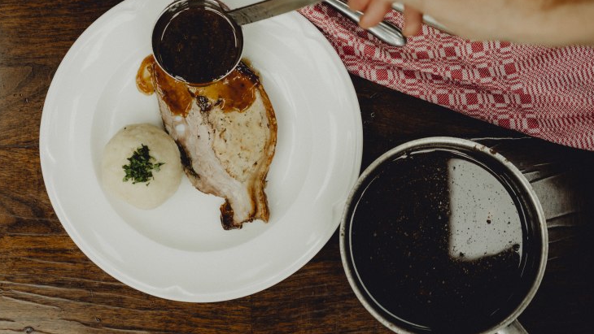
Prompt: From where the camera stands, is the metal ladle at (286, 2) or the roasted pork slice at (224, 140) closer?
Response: the metal ladle

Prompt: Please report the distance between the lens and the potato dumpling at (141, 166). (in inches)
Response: about 21.7in

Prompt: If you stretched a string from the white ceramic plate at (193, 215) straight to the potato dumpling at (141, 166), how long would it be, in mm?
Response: about 82mm

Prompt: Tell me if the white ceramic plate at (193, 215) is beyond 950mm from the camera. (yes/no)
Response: no

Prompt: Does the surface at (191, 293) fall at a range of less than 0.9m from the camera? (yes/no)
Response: yes

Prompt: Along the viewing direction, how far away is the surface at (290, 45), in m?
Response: about 0.580m

